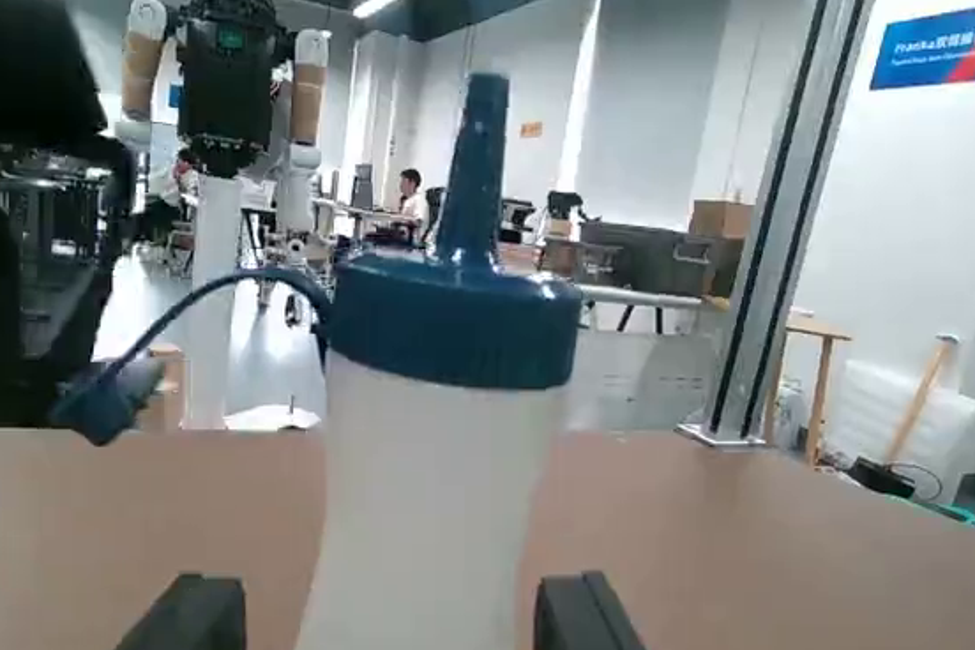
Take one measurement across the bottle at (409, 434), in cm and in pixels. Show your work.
Actual size ≈ 4.4 cm
Endpoints: (328, 422), (546, 454)
Size in the image = √((546 - 328)² + (454 - 422)²) = 220 px
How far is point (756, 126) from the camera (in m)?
4.199
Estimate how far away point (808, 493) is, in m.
0.520
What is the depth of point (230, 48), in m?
1.757
